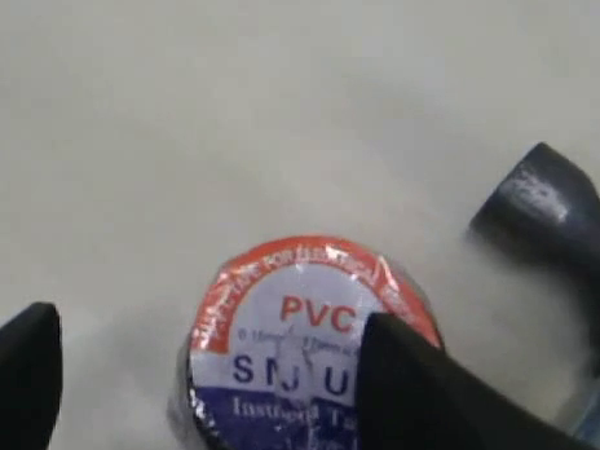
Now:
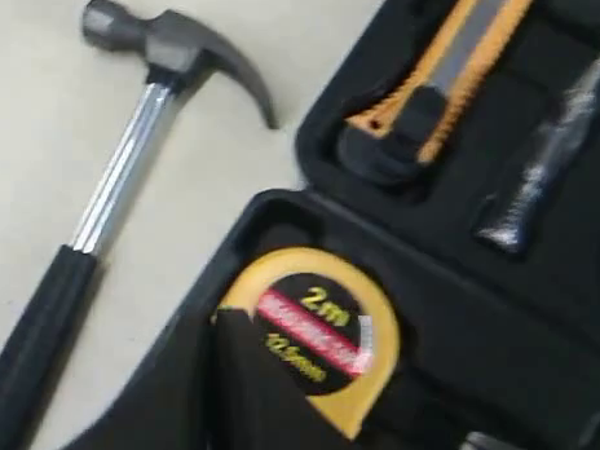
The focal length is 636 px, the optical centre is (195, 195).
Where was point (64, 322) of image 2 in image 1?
out of view
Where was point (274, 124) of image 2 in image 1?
out of view
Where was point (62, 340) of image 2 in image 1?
out of view
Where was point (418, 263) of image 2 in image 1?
out of view
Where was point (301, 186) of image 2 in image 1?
out of view
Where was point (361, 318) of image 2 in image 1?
out of view
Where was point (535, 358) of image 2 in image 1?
out of view
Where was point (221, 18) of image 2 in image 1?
out of view
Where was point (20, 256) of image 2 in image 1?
out of view
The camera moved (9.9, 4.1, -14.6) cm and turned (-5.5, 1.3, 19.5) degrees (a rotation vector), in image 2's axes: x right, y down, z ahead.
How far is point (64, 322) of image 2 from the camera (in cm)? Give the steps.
In image 1: out of view, so can't triangulate
Depth ~ 24.9 cm
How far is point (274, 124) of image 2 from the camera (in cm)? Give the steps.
In image 1: out of view, so can't triangulate
Depth ~ 27.4 cm
